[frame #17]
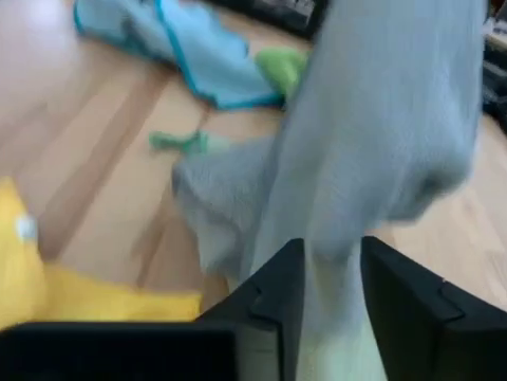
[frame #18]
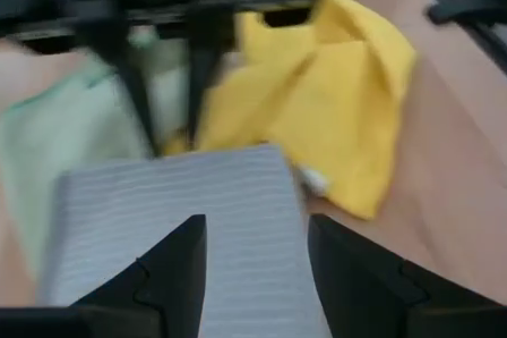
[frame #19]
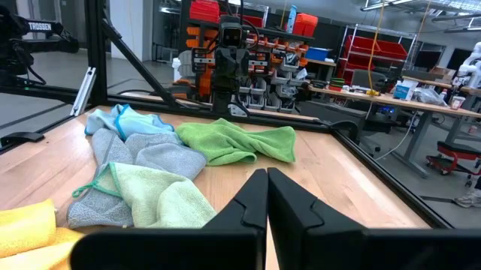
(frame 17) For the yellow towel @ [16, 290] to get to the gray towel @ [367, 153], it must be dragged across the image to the right.
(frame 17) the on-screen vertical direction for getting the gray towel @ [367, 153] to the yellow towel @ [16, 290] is down
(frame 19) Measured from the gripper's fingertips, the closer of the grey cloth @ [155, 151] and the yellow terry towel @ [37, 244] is the yellow terry towel.
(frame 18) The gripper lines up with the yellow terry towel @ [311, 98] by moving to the right.
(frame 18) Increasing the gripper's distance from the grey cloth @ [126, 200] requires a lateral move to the right.
